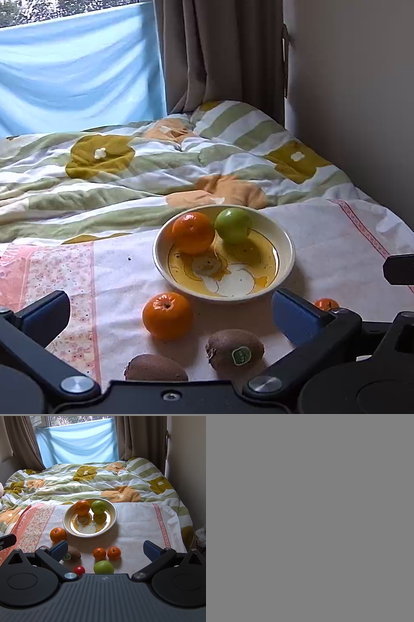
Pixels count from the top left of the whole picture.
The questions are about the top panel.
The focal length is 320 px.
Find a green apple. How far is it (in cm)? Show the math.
Location: (232, 224)
Edges: (225, 209), (243, 242)
Span in pixels = √((243 - 225)² + (242 - 209)²) = 38 px
Physical span ≈ 5.6 cm
Distance from the camera = focal length · physical span / span in pixels = 320 · 5.6 / 38 = 47.2 cm
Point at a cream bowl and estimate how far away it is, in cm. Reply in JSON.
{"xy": [281, 242], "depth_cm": 45.6}
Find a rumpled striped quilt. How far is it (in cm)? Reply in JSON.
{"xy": [91, 184], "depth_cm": 100.3}
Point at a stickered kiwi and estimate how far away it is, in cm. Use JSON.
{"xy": [235, 349], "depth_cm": 30.6}
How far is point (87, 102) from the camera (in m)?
1.538
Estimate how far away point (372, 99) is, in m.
0.927
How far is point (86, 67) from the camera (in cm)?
144.3
